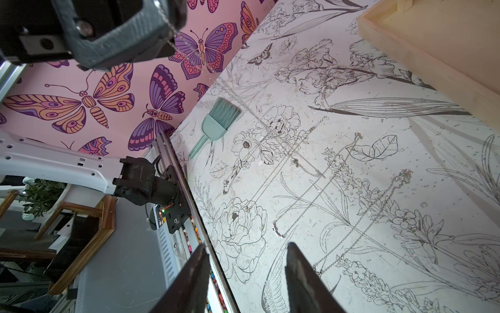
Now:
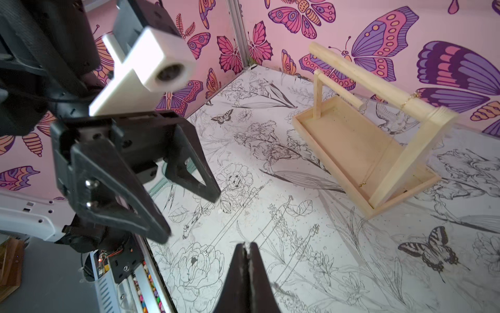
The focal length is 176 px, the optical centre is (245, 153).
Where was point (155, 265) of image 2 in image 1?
[200, 219]
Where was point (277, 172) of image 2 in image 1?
[336, 105]
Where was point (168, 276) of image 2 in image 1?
[211, 230]
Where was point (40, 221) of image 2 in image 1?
[93, 174]
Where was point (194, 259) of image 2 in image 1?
[235, 215]
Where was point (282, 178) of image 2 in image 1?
[343, 112]
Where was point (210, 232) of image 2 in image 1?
[250, 186]
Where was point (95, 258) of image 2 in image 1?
[156, 211]
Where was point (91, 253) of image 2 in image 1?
[152, 206]
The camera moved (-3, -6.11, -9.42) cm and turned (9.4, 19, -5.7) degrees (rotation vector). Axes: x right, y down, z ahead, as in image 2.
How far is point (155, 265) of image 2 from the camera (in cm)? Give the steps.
In image 1: (200, 219)
Lens distortion: small, but non-square pixels can throw off triangulation
Depth ≈ 42.4 cm
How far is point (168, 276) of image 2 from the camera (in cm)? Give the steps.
In image 1: (211, 230)
Lens distortion: small, but non-square pixels can throw off triangulation
Depth ≈ 39.5 cm
